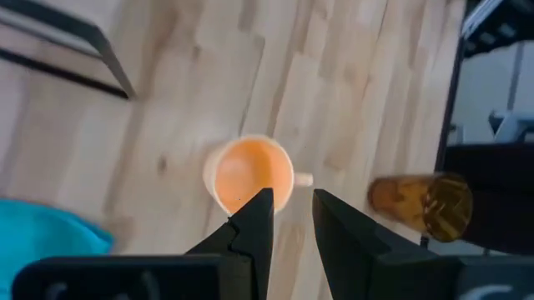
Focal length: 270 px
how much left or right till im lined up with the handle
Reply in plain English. 0.028 meters to the right to line up with the handle.
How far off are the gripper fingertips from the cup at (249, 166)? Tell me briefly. approx 0.236 meters
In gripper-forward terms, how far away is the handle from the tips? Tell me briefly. About 0.183 meters.
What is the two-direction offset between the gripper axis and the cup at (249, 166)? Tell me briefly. Go 0.037 meters to the left and 0.078 meters down.
